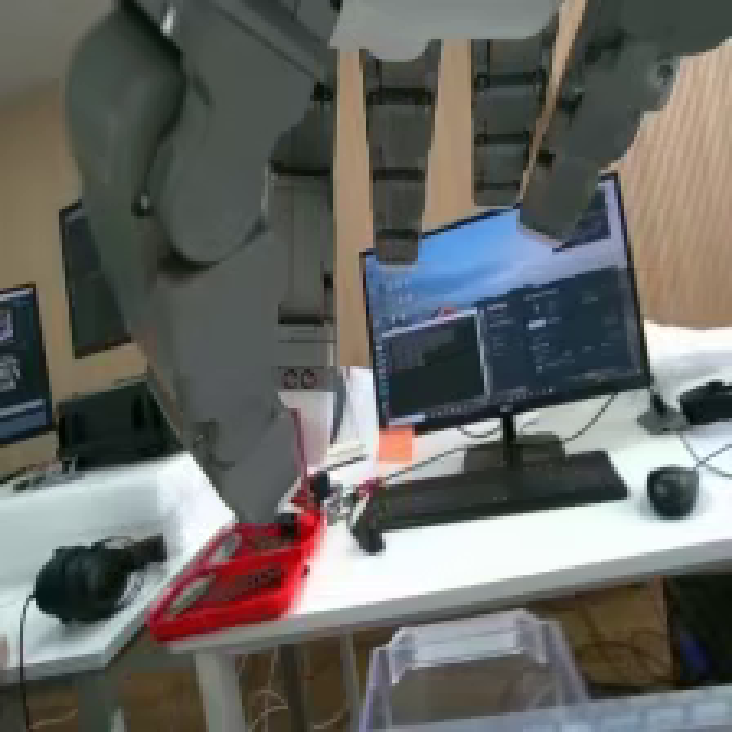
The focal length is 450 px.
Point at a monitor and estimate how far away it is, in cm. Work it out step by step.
Pixel: (491, 318)
Edges: (369, 338), (631, 280)
Apparent size = √((631 − 369)² + (338 − 280)²) = 268 px
True size ≈ 53.6 cm
Distance from the camera = focal length × true size ÷ apparent size = 450 × 53.6 ÷ 268 = 90.0 cm
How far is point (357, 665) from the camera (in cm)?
169.3
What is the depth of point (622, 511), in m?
0.64
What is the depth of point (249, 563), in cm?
71.5
